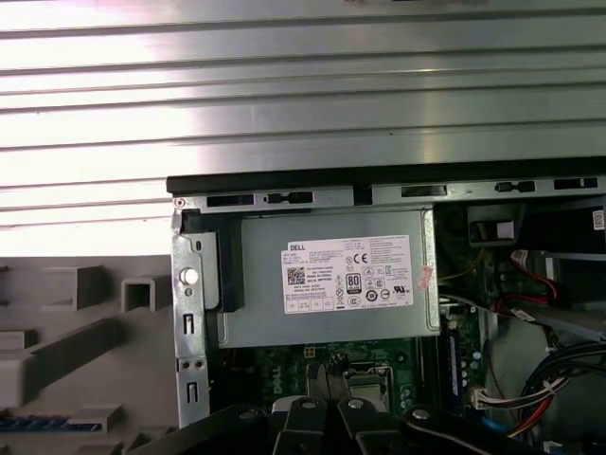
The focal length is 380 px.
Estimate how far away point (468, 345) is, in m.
0.361
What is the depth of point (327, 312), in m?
0.223
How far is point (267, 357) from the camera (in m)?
0.361
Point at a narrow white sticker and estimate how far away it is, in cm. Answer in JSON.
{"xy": [365, 272], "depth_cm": 22.4}
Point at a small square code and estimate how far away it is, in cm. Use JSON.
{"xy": [295, 272], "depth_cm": 22.3}
